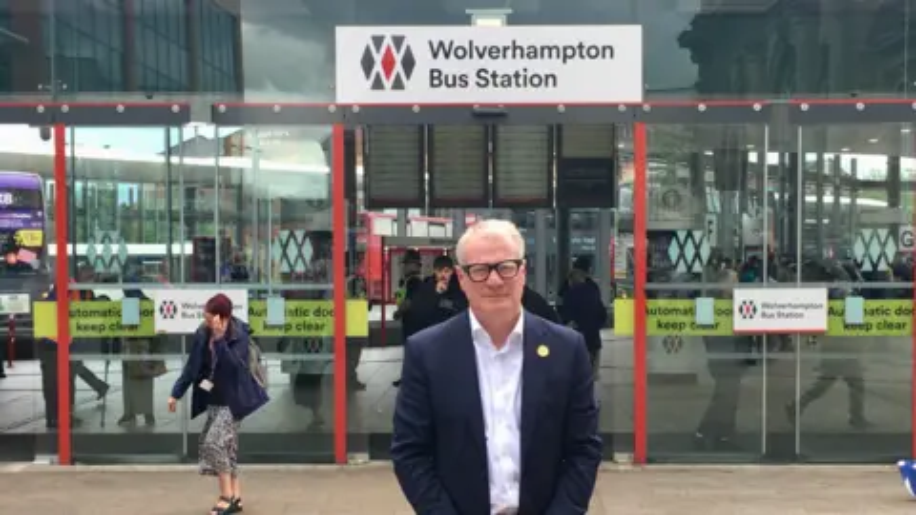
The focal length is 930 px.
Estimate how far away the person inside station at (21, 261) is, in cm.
825.0
